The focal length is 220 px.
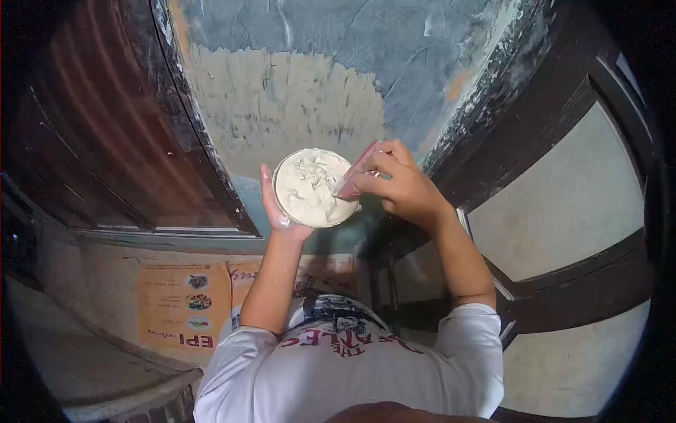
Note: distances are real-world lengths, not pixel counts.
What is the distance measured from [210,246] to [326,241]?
754 mm

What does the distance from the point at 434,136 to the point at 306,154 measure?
33.4 centimetres

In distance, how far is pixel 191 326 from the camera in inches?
47.49

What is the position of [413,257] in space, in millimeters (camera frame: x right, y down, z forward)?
(347, 175, 837)

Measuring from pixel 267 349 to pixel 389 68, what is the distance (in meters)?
0.522

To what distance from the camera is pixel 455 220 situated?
28.2cm

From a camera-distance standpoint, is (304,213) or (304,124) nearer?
(304,213)

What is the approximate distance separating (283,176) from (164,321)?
66.19 inches

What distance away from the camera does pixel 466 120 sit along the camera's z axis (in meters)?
0.369

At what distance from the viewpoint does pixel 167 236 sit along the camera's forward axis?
1.069m

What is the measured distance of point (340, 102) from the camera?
394 millimetres

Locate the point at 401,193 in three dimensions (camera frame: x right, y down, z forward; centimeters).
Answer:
(8.8, -2.6, 25.7)

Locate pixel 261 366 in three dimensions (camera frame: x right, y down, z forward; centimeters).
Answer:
(-9.4, 20.8, 23.5)

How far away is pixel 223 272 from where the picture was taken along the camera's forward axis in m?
1.370

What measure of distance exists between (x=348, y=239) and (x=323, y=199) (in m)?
1.086

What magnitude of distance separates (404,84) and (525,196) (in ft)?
1.206

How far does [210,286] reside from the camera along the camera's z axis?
1346 millimetres

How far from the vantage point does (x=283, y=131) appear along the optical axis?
46.2 centimetres

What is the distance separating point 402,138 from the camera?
1.635 ft
